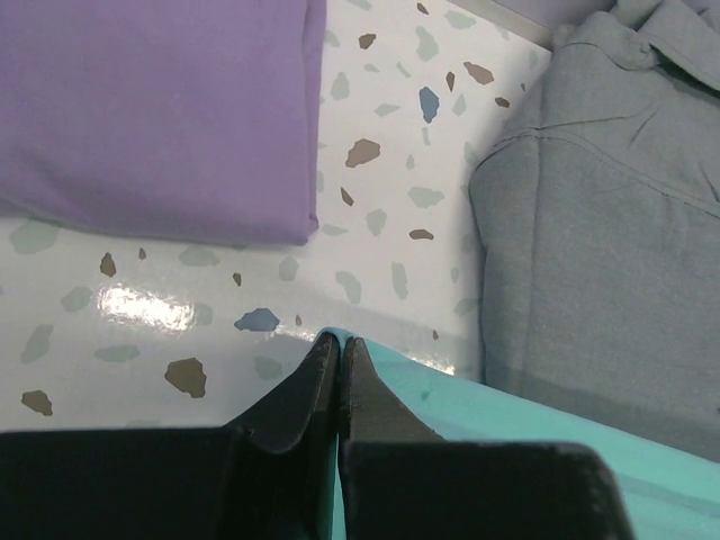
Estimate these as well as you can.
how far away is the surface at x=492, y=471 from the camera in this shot 32 millimetres
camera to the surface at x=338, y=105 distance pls 233 millimetres
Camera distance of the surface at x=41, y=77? 160 millimetres
